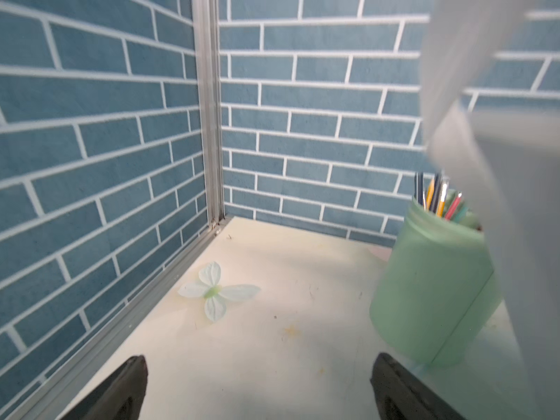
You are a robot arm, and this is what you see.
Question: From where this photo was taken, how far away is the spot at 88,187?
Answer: 278 mm

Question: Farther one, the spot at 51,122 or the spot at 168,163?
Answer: The spot at 168,163

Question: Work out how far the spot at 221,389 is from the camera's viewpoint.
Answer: 219 mm

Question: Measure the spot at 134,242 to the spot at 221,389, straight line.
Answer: 255 mm

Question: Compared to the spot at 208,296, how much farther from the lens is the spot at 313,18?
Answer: 58 mm

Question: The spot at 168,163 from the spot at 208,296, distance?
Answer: 228 mm

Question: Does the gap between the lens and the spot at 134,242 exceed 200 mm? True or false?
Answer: True

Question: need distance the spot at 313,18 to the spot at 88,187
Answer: 392 mm

